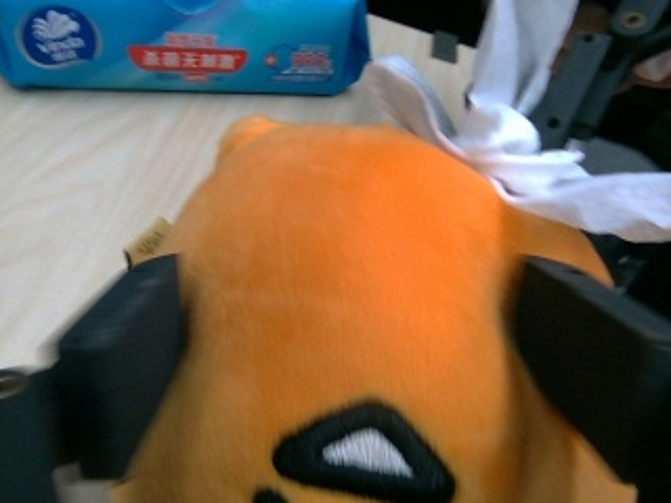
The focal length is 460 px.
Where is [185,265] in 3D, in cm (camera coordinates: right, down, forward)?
(-3.0, 0.3, 8.9)

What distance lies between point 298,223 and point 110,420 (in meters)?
0.051

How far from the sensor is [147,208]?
0.201 metres

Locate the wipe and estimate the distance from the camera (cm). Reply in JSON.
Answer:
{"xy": [537, 158], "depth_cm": 10.9}

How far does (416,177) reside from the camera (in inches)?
3.96

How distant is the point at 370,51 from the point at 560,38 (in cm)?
17.4

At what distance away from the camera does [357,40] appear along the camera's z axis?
26.7 cm

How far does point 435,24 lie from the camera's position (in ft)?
1.281

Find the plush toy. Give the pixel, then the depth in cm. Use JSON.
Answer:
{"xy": [357, 315], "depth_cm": 8.5}

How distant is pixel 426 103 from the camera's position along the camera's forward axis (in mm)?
115

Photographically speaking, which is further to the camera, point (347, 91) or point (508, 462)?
point (347, 91)

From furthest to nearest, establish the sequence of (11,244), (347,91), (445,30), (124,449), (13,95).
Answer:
(445,30) → (347,91) → (13,95) → (11,244) → (124,449)

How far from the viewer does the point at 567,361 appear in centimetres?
7.9

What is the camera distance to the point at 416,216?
9.4 centimetres

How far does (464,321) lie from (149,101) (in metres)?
0.223

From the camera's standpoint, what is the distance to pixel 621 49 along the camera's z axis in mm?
124

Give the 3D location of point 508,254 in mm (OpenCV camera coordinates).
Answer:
(35, 1, 94)

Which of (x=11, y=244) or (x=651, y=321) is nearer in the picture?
(x=651, y=321)

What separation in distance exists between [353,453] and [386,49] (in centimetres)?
33.2
